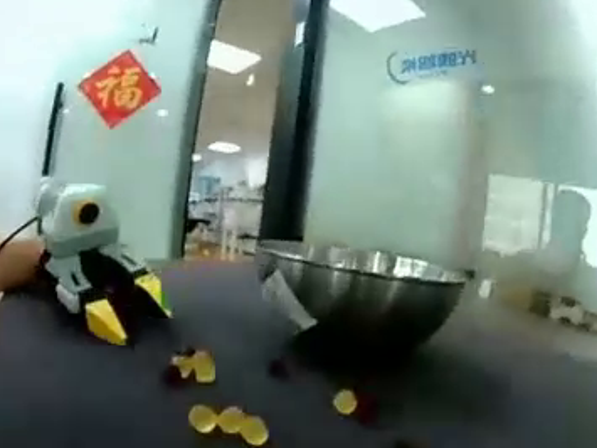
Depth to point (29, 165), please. Close to 1430 mm.
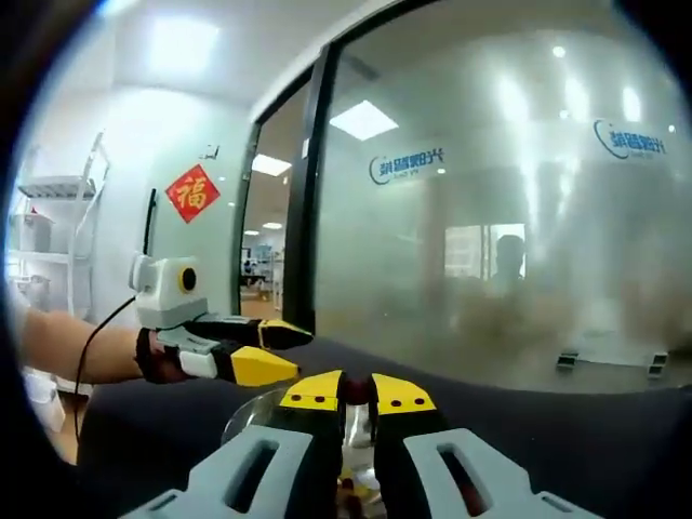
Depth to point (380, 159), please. Close to 641 mm.
